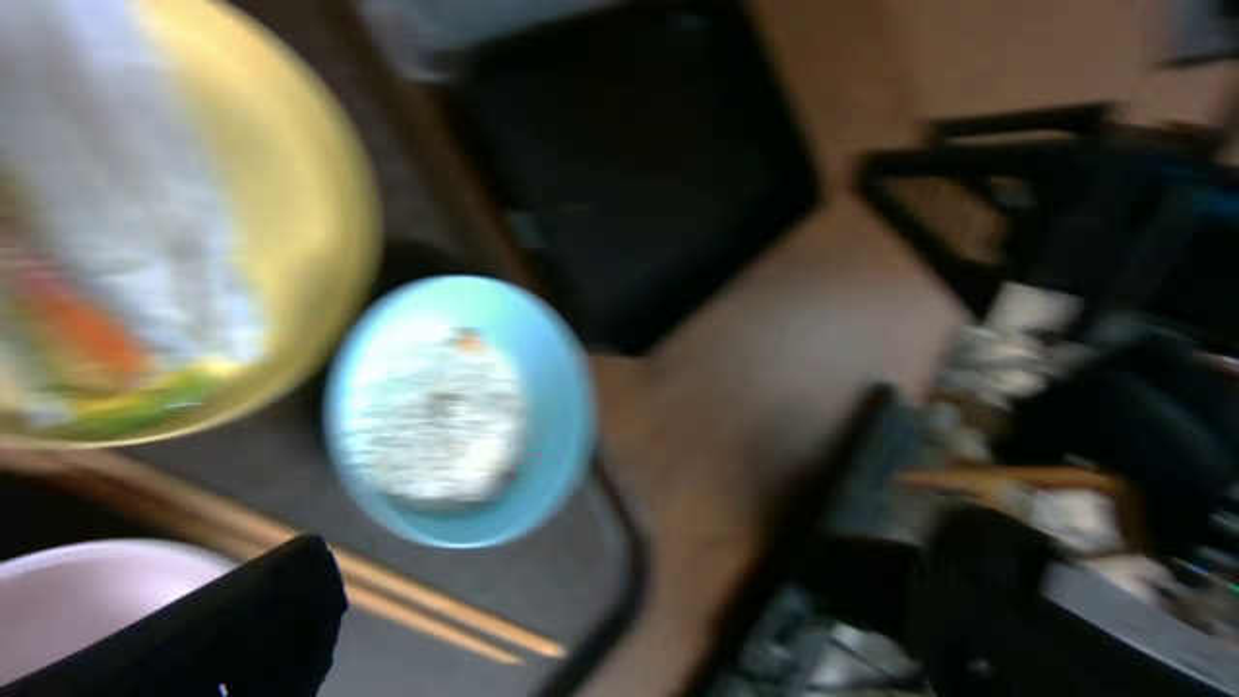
The width of the light blue bowl is 12.5 centimeters.
The straight-line distance between the chopstick at 221,515 and the light blue bowl at 461,301 is 13.3 centimeters.
